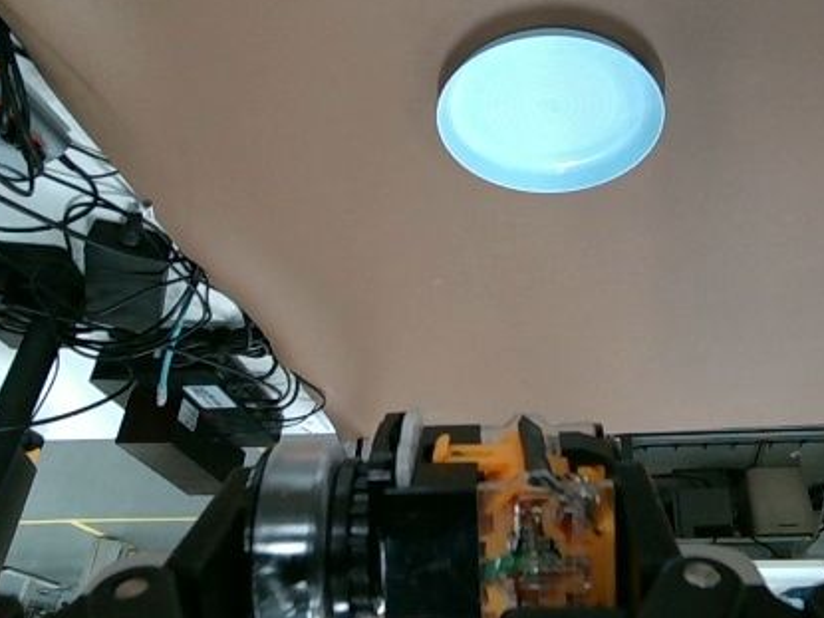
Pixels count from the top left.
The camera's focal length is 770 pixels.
[request] need width of the blue plate @ (x=550, y=110)
Give it in cm. Just the number.
[reply] 18.8
[request] Which is closer to the camera if you compare the blue plate @ (x=550, y=110) and the switch @ (x=477, y=547)?
[reply] switch
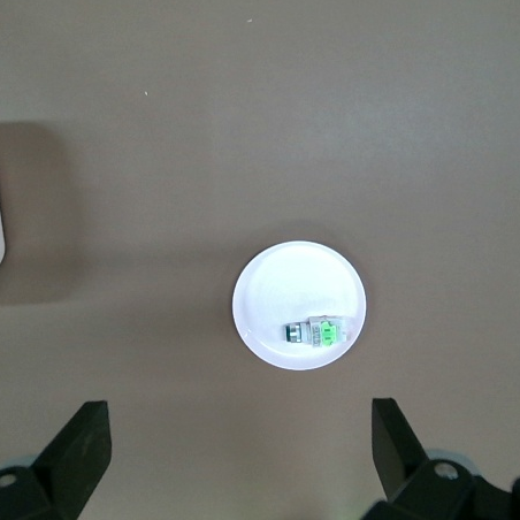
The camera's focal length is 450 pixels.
[request] need width of the pale pink plate @ (x=292, y=283)
Give it in cm. Just the number.
[reply] 18.6
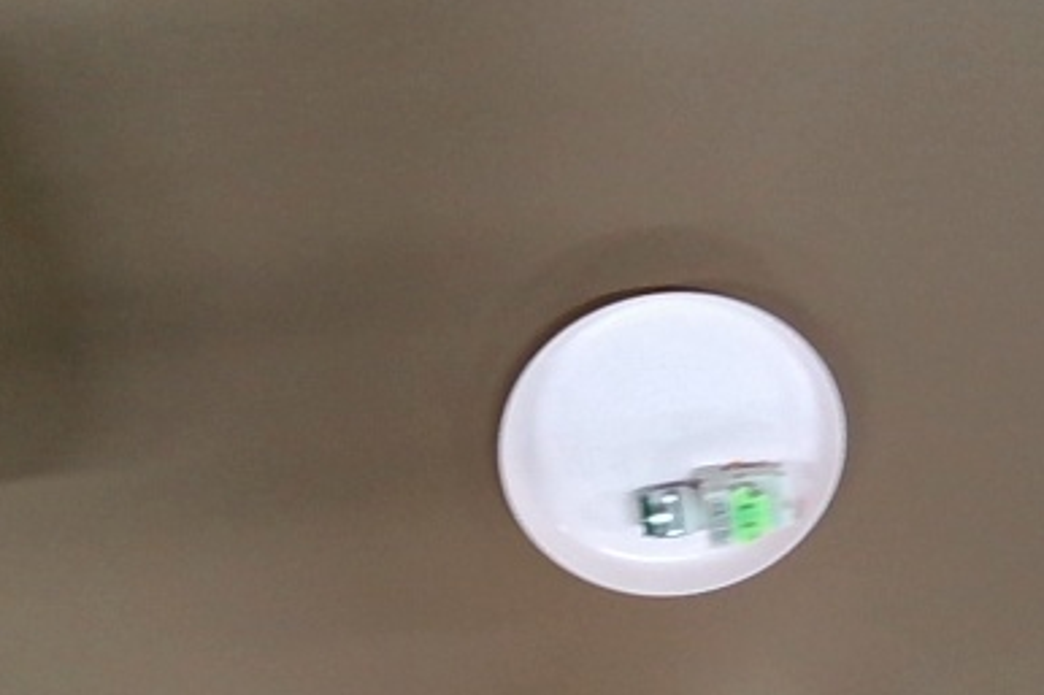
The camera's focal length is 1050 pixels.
[request] need width of the pink plate @ (x=634, y=398)
Give it in cm. Just the number.
[reply] 18.8
